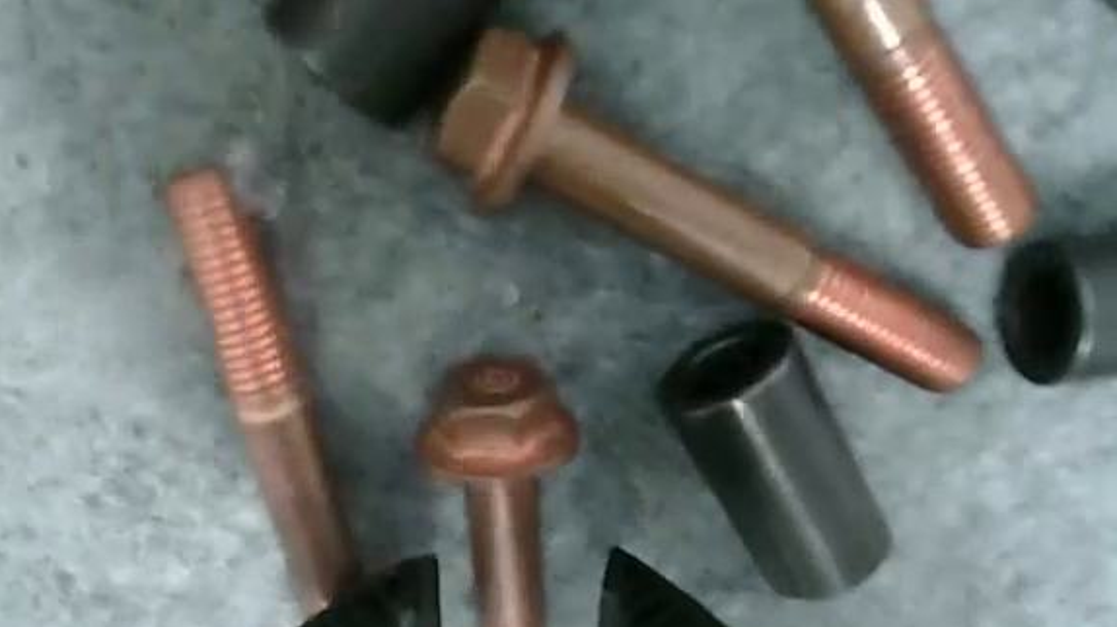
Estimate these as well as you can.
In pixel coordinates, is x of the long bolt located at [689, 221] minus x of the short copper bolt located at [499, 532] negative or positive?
positive
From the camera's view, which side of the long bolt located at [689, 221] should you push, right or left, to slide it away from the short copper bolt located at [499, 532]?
left
